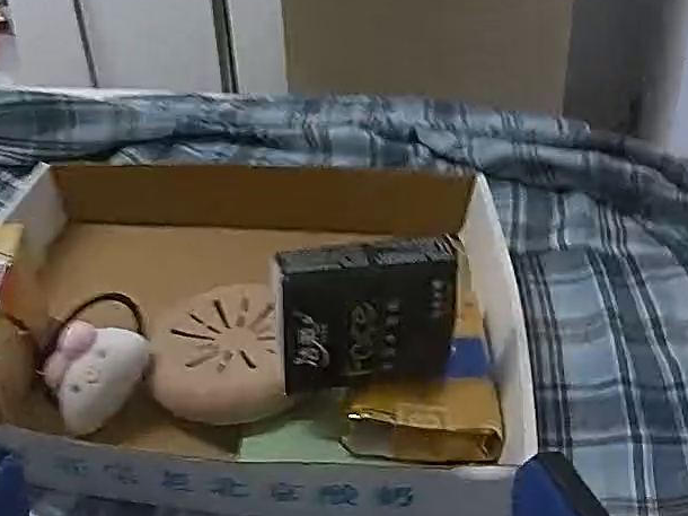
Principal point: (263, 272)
- Camera-frame coordinates of the black packet (x forward, y left, z up), in inches?
= (9.1, -1.3, -0.6)
